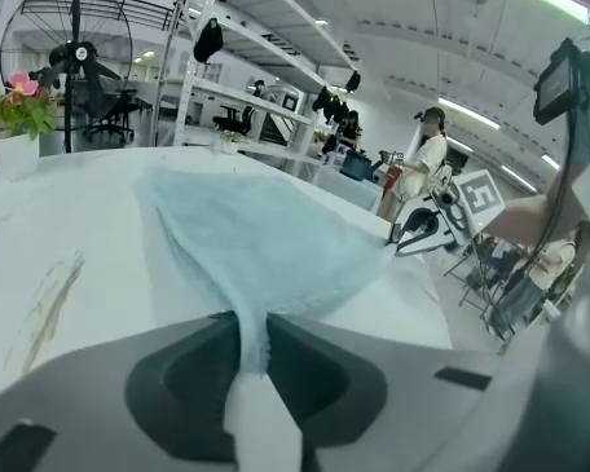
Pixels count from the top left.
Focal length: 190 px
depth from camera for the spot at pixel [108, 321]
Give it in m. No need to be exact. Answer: 0.09 meters.
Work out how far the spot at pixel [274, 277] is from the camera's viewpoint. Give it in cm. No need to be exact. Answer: 17 centimeters.
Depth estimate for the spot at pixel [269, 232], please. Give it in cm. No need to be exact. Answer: 23 centimeters.
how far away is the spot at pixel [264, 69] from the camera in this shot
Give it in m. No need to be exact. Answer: 1.67 meters.
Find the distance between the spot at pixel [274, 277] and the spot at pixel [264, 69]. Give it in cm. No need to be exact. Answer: 237 centimeters.
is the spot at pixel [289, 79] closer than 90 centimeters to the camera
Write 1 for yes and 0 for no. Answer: 0
